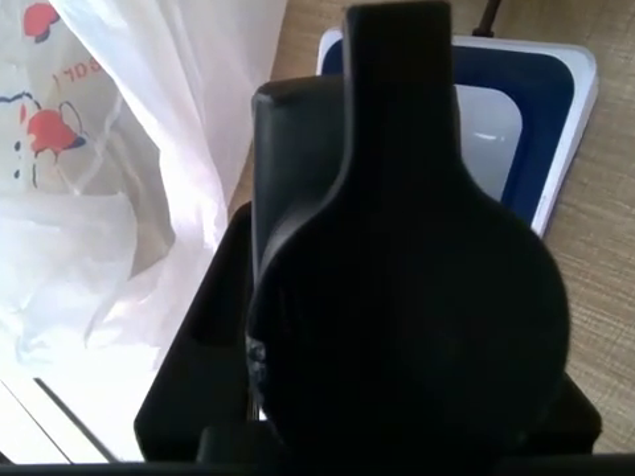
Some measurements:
Which of these is closer to the viewer: the spot at <128, 355> or the spot at <532, 156>?
Answer: spot at <532, 156>
Check: the spot at <516, 135> nearer than 6 cm to camera?
Answer: Nope
Give an estimate of the distance between the spot at <516, 135> and the spot at <42, 208>. [cm]
Answer: 31.1
Tell me which of the spot at <132, 234> and the spot at <73, 368> is more distant from the lens.
Answer: spot at <132, 234>
